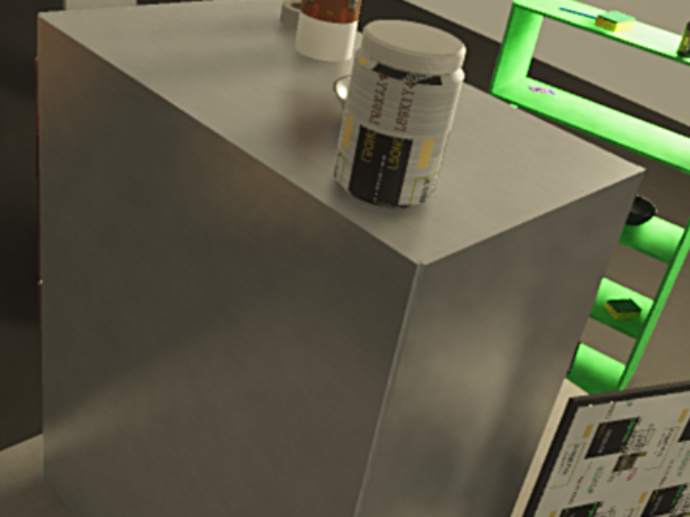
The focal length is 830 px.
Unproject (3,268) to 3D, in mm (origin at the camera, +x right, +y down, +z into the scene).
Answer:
(-1104, 32, 2758)

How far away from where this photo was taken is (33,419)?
87.88 inches

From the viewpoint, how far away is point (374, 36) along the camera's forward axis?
0.554 metres

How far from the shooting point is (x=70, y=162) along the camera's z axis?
0.854m

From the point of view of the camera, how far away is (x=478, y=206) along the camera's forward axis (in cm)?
63.3

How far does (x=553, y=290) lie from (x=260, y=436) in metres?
0.289

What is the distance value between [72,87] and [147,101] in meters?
0.129

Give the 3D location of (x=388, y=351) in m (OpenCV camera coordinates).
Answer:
(0.031, 0.065, 0.590)

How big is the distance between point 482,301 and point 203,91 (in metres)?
0.305

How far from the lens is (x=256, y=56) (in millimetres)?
828

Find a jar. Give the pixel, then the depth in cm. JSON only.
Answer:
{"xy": [397, 112], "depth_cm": 56.1}

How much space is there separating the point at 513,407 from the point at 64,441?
0.580 metres

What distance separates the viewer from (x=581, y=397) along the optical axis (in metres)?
0.829

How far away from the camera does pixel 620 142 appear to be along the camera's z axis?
2.328 metres

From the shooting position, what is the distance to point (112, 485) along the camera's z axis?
997 millimetres
